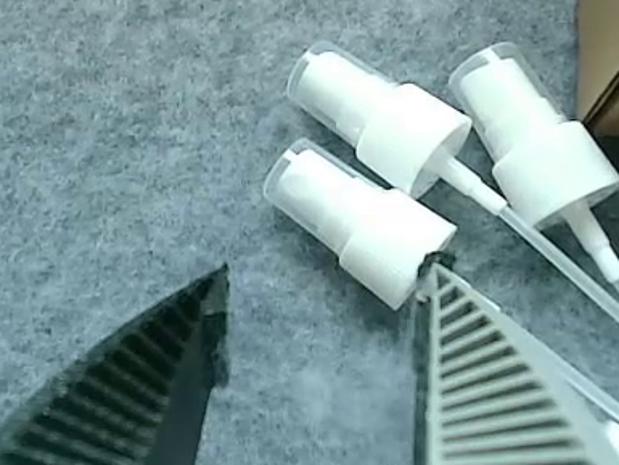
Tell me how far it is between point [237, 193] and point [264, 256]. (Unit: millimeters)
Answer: about 18 millimetres
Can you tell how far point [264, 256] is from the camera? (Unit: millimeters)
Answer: about 178 millimetres
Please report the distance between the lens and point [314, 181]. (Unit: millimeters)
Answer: about 164 millimetres
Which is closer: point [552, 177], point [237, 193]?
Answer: point [552, 177]
